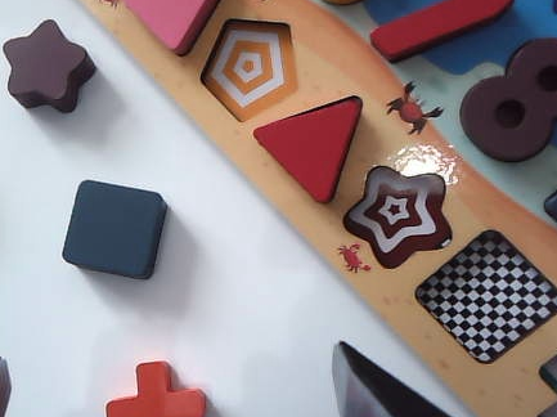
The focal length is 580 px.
**Can the hand, opened 20 mm, get around the navy cube seen at (116, 222)?**
no

**the dark brown star block seen at (50, 67), width
Use mm. Leave out the unit.**
34

**The dark brown star block seen at (50, 67) and the navy cube seen at (116, 222): distance (mm)? Leave out the unit.**
67

**What's the depth of the dark brown star block seen at (50, 67) in this frame (mm)? Leave out the unit.**
226

**Quick one: depth of the navy cube seen at (116, 222) (mm)? Leave out the unit.**
213

